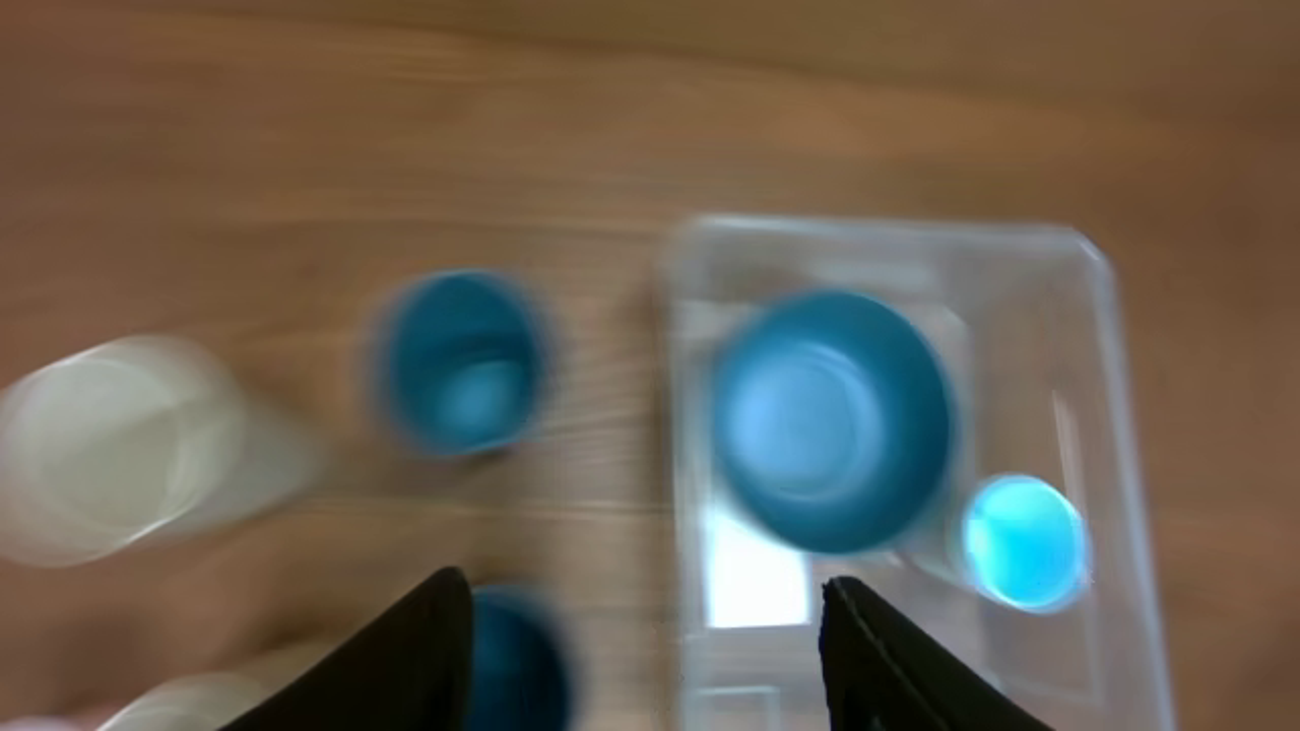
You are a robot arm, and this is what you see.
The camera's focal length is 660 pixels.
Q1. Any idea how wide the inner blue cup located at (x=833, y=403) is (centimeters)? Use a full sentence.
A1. The real-world width of the inner blue cup located at (x=833, y=403) is close to 16.7 centimetres.

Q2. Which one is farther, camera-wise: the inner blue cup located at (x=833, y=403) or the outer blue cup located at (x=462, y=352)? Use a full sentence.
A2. Of the pair the inner blue cup located at (x=833, y=403) and the outer blue cup located at (x=462, y=352), the one farther out is the inner blue cup.

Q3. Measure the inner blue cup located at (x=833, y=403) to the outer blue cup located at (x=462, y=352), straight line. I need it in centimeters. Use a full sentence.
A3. The inner blue cup located at (x=833, y=403) and the outer blue cup located at (x=462, y=352) sit about 26.4 centimetres from each other.

